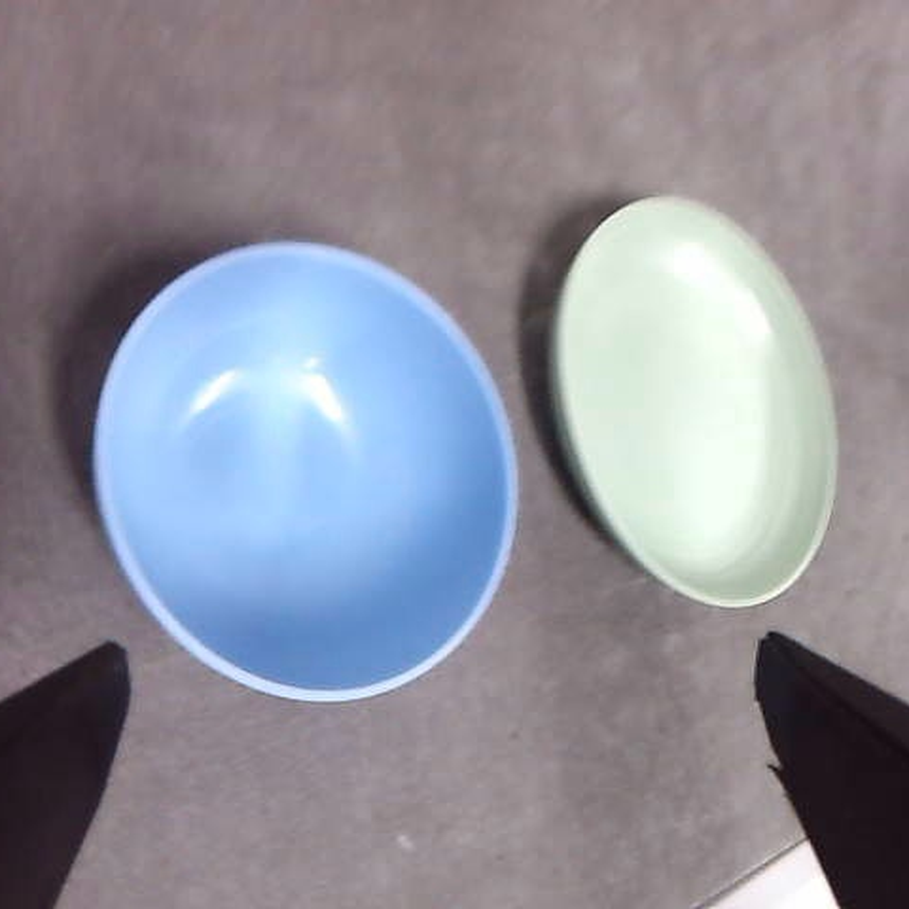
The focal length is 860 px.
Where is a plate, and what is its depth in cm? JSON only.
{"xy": [695, 400], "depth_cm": 43.8}
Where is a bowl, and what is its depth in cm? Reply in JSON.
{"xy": [305, 468], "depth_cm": 30.7}
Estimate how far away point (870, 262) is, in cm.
58.4
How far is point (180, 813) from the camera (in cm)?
26.6
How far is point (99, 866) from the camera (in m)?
0.250
